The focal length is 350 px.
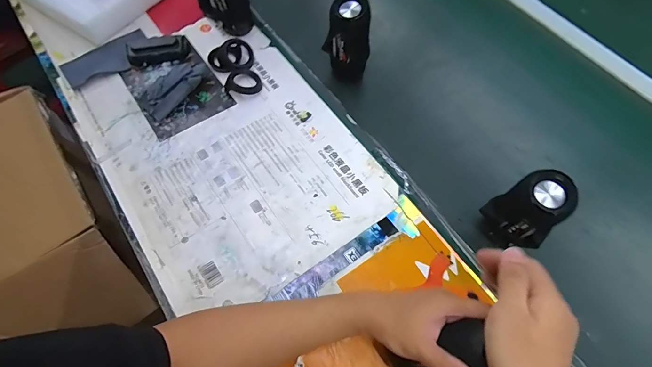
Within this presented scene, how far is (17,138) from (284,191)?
24.88 inches

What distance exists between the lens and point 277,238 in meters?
0.514

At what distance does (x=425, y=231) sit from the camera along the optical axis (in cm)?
51.7

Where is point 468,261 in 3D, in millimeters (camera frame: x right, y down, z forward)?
(208, 114, 501)

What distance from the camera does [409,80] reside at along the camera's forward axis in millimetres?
762

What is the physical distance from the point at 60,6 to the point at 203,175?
57.5 cm

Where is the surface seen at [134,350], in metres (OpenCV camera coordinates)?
(-0.182, 0.160, 0.333)

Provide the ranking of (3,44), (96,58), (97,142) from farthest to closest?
1. (3,44)
2. (96,58)
3. (97,142)

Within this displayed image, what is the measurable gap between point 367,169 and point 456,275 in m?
0.208

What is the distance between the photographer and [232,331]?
38.0 cm

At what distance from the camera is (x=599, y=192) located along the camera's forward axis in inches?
33.07

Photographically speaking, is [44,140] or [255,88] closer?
[255,88]

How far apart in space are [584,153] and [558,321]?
72.9 centimetres

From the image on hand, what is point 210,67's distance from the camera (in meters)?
0.654

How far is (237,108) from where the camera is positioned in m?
0.622

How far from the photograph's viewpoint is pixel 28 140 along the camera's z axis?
76.7cm

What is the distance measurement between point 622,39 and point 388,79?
86.6 centimetres

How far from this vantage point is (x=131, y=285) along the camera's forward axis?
0.627 m

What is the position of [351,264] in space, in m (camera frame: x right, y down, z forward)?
(0.036, 0.115, 0.492)

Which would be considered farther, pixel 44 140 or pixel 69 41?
pixel 44 140

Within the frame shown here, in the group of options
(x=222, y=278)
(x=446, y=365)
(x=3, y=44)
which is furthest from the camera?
(x=3, y=44)

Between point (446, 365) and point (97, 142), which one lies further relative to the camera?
point (97, 142)

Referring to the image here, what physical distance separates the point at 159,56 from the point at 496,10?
764 millimetres
